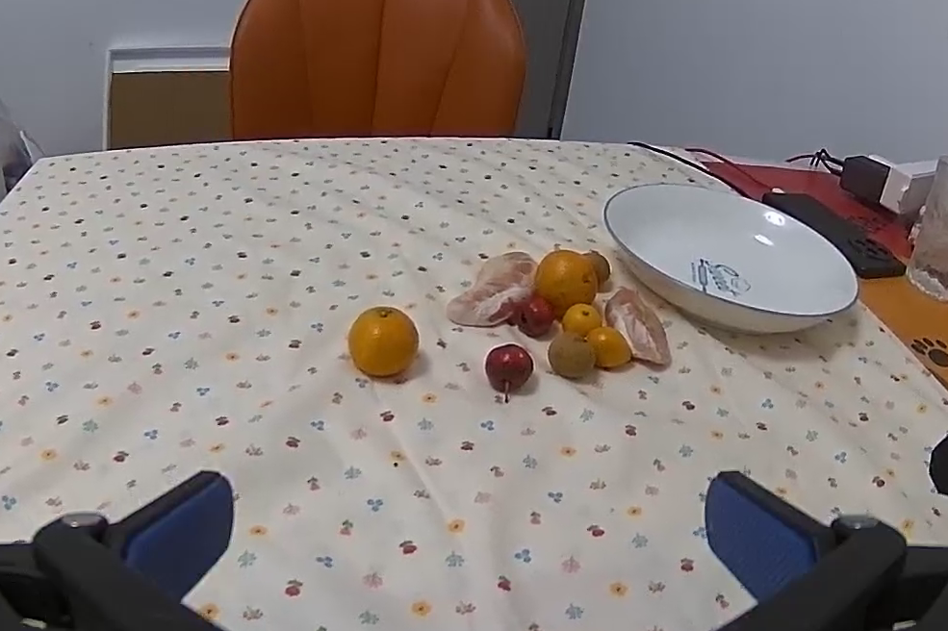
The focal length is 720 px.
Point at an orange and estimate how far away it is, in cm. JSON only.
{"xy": [382, 340], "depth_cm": 38.8}
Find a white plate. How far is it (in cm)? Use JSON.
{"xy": [724, 258], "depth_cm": 57.3}
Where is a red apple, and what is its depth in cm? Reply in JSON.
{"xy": [510, 365], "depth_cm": 39.6}
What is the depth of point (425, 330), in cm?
44.1
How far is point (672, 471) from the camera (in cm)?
36.2
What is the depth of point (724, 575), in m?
0.305
